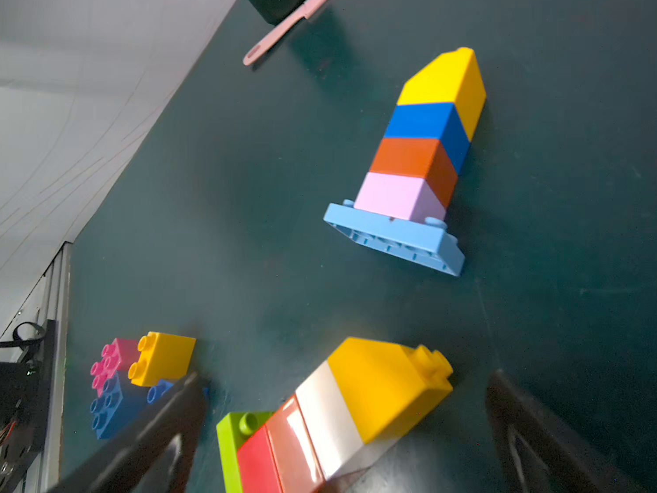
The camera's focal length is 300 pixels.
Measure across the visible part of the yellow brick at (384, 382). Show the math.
Physical span ≈ 4.2 cm
Opposite edges: (344, 400), (444, 357)
Span in pixels = √((444 − 344)² + (400 − 357)²) = 109 px
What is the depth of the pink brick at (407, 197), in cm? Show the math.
Physical span ≈ 4.0 cm
Opposite edges: (361, 188), (442, 205)
Span in pixels = √((442 − 361)² + (205 − 188)²) = 83 px
Depth = focal length × physical span / span in pixels = 300 × 4.0 / 83 = 14.5 cm
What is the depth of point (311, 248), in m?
0.198
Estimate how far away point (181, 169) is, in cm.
38.0
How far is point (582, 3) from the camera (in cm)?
15.7
